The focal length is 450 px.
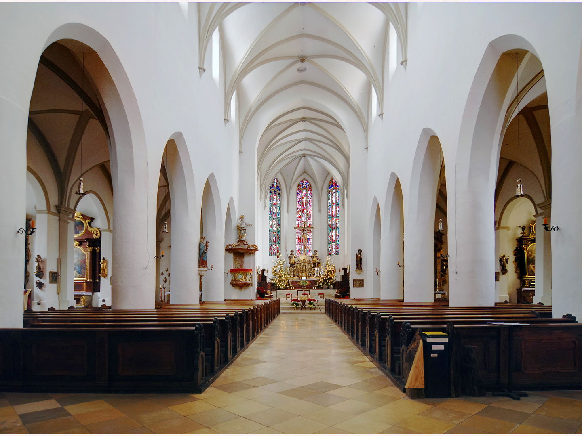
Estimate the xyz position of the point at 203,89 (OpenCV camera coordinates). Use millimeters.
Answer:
(-2521, -3715, 13116)

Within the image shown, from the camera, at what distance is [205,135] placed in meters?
13.4

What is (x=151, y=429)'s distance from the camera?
11.4 feet

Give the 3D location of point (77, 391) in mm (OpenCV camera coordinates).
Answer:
(-2108, 1717, 4474)

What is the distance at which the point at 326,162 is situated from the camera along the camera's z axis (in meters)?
32.9

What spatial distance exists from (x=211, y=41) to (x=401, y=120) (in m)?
6.31

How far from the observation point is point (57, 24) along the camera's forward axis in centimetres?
564

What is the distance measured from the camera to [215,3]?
12.3 m

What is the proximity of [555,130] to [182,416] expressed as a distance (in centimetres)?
530

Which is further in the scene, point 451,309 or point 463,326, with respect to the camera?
point 451,309

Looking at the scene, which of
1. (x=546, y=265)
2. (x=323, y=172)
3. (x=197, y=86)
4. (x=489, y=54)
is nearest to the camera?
(x=489, y=54)

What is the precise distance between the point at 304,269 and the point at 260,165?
958 cm

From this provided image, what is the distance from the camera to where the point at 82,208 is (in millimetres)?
20885

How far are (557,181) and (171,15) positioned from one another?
8452mm

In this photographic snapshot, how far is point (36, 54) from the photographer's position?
5180mm

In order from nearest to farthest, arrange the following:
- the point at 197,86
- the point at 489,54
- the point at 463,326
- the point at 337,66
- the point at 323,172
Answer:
the point at 463,326 → the point at 489,54 → the point at 197,86 → the point at 337,66 → the point at 323,172

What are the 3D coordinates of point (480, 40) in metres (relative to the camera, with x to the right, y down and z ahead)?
(3.26, -3.06, 7.77)

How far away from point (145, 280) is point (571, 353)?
21.9 ft

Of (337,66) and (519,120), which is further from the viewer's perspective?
(337,66)

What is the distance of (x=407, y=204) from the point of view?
12655mm

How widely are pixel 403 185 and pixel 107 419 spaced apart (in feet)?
36.1

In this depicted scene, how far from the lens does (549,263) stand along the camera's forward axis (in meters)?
15.9

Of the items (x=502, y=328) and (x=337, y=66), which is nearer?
(x=502, y=328)
